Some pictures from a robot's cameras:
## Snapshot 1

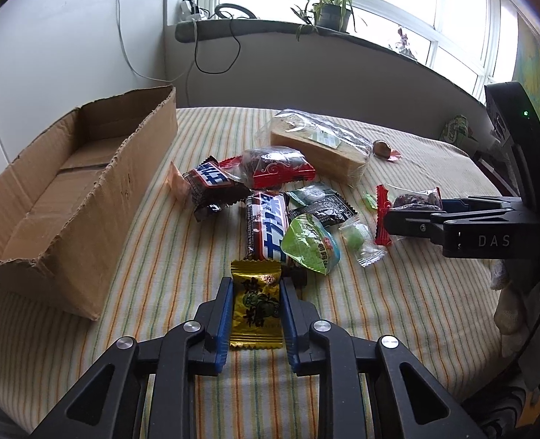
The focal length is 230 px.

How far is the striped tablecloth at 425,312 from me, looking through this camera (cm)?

12.1 cm

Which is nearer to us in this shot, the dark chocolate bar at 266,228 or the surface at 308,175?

The dark chocolate bar at 266,228

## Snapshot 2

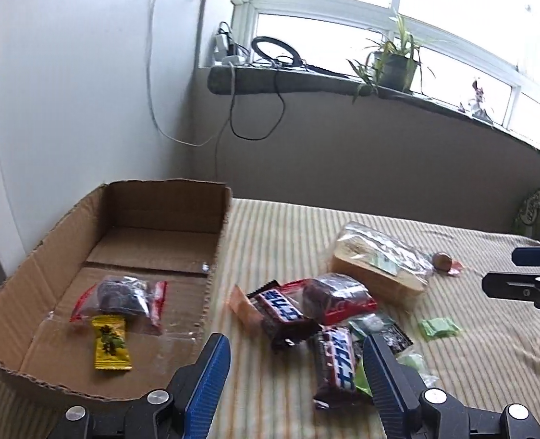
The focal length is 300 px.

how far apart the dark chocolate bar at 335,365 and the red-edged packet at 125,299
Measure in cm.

17.1 cm

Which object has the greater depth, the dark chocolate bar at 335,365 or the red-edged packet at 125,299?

The red-edged packet

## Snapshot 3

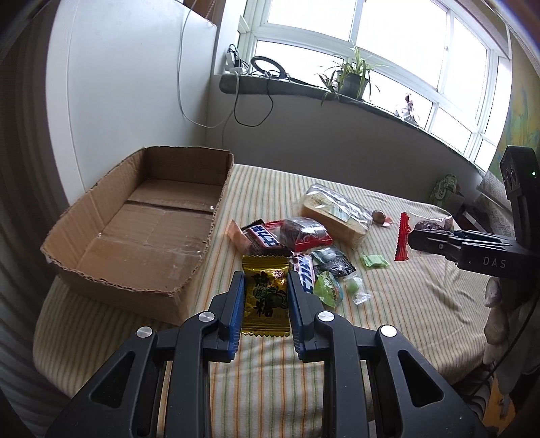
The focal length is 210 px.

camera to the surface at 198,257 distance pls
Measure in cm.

21.4 cm

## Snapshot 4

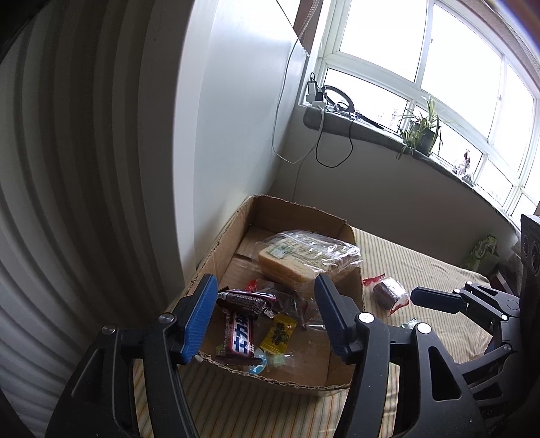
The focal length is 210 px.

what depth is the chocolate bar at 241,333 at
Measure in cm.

17.4 cm

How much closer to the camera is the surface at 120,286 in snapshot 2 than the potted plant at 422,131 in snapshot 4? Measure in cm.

33.7 cm

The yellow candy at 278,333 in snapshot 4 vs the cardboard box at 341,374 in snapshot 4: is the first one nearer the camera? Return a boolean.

False

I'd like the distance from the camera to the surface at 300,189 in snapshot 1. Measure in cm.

19.4 cm

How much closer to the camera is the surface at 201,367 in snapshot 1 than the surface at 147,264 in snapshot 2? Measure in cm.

22.6 cm

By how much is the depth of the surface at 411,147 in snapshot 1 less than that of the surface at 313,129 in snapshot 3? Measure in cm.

38.3 cm

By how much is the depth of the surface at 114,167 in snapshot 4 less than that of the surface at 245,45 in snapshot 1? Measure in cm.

36.8 cm

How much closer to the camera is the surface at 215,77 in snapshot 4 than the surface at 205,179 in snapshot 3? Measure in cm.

17.7 cm

